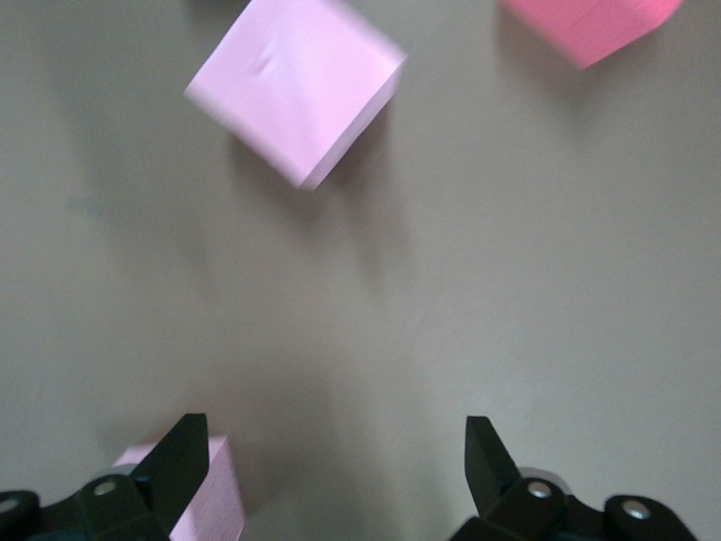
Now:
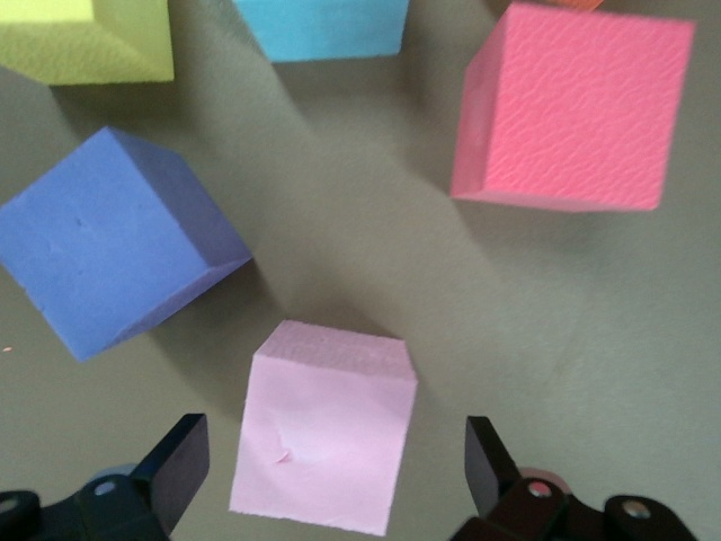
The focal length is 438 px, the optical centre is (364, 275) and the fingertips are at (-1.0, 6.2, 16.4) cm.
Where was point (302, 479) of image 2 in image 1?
[269, 86]
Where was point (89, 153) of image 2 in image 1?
out of view
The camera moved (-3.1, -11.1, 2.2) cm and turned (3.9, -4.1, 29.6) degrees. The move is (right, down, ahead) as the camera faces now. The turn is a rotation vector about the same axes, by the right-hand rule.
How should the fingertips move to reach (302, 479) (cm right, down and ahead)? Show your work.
Same point in image 1: (269, 86)
Lens distortion: small
With the camera's turn undone = (269, 86) rotated by (-3.9, 4.1, -29.6) degrees = (232, 183)
Parallax in y = 183 - 479 = -296 px
Pixels from centre = 183 - 275 = -92 px
Depth = (focal length * move down - pixels from centre * move ahead) / parallax = (438 * (-11.1) - (-92) * 2.2) / (-296) = (-4861.8 - (-202.4)) / (-296) = -4659.4 / (-296) = 15.7 cm
Right of the camera = (x - centre x) * depth / focal length = (302 - 364) * 15.7 / 438 = -2.2 cm
Down from the camera = (y - centre y) * depth / focal length = (479 - 275) * 15.7 / 438 = 7.3 cm
Offset = (right, down, depth) - fingertips = (-2.2, 7.3, 15.7) - (-1.0, 6.2, 16.4) = (-1.2, 1.1, -0.7) cm
Between the fingers? maybe
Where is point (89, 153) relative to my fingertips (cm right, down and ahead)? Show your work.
Same point in image 1: out of view, so can't triangulate
Estimated depth ~ 14.7 cm
Right of the camera = (x - centre x) * depth / focal length = (89 - 364) * 14.7 / 438 = -9.2 cm
Down from the camera = (y - centre y) * depth / focal length = (153 - 275) * 14.7 / 438 = -4.1 cm
Offset = (right, down, depth) - fingertips = (-9.2, -4.1, 14.7) - (-1.0, 6.2, 16.4) = (-8.2, -10.3, -1.7) cm
Between the fingers? no
